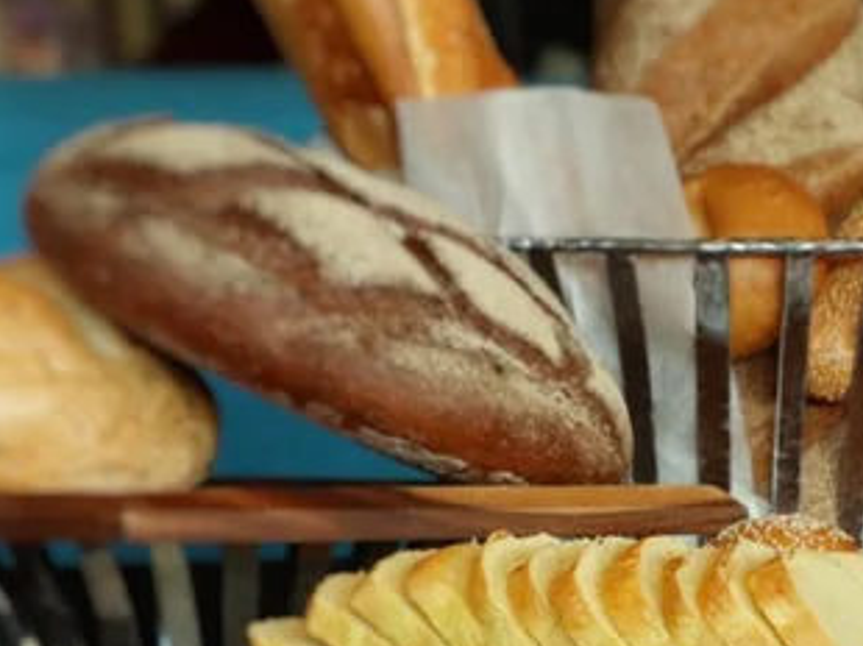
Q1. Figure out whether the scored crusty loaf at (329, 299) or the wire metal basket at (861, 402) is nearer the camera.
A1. the scored crusty loaf

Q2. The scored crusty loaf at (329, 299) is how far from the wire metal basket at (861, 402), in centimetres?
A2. 34.4 centimetres

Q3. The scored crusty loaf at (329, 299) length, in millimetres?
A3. 266 millimetres

